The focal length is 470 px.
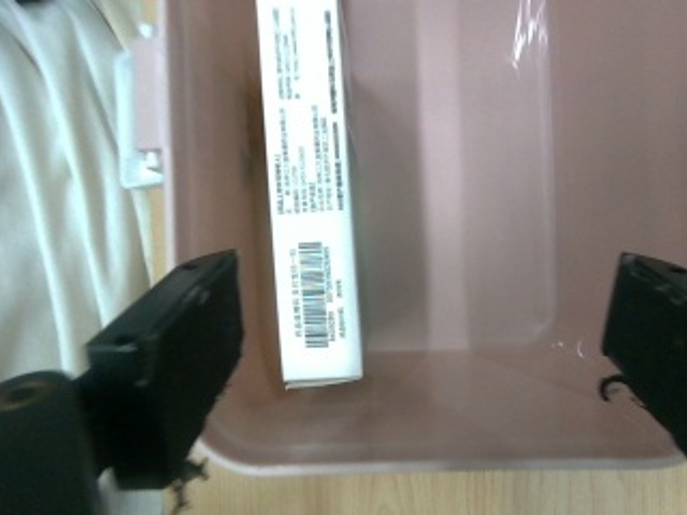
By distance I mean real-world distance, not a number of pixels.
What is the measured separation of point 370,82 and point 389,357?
15.0 cm

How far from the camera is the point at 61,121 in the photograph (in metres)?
0.270

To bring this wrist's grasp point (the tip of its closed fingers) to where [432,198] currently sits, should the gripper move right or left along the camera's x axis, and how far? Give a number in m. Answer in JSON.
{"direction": "right", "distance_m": 0.032}

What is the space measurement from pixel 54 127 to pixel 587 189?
29.2 cm

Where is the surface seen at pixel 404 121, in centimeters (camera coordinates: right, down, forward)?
(3.4, -7.4, 25.2)

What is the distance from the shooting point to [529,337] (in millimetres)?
246

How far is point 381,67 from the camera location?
0.253 m

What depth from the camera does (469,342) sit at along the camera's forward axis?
0.250 m

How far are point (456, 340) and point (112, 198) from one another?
0.211m

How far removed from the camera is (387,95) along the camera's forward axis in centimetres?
25.3

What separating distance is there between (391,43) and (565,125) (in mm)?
104

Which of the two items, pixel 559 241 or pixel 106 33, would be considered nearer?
pixel 559 241

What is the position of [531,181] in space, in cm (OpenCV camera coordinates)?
(10.1, -4.1, 24.5)

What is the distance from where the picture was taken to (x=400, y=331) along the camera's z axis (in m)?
0.254

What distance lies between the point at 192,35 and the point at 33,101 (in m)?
0.168

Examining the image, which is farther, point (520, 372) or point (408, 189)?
point (408, 189)

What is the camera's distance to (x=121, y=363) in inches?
2.53

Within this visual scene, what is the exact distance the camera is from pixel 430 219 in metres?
0.251

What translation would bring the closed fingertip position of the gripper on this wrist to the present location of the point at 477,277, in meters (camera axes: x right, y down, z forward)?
(0.056, 0.005, 0.138)

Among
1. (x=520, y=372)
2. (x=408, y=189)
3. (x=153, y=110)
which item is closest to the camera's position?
(x=153, y=110)

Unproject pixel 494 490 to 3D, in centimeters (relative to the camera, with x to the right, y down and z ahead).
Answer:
(8.3, 12.8, 25.0)

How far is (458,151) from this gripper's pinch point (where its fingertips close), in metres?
0.159

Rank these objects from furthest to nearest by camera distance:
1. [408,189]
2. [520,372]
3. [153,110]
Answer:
[408,189] > [520,372] > [153,110]

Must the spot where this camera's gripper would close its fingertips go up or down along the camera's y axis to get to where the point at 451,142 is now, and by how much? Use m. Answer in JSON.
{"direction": "up", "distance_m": 0.069}

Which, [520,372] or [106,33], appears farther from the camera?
[106,33]

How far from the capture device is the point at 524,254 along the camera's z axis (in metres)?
0.246
